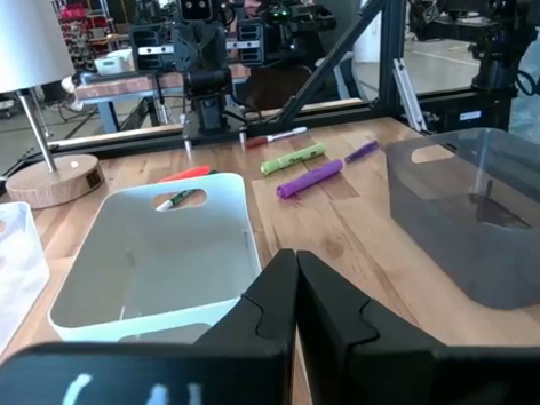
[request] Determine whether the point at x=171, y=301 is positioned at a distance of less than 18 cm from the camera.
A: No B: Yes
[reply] A
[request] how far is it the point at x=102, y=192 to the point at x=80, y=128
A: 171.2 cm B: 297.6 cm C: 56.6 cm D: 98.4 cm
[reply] B
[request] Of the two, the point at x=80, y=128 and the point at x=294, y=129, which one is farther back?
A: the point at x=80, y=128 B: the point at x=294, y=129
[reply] A
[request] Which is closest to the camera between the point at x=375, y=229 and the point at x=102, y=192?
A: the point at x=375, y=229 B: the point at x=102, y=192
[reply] A
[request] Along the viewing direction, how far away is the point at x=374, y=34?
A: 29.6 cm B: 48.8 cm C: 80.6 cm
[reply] C
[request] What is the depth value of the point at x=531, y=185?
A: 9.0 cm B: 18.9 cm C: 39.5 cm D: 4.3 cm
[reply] C
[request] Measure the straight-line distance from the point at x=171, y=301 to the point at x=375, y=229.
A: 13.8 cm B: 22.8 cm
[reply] B
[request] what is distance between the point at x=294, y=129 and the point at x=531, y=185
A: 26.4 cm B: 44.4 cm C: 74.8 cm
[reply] B
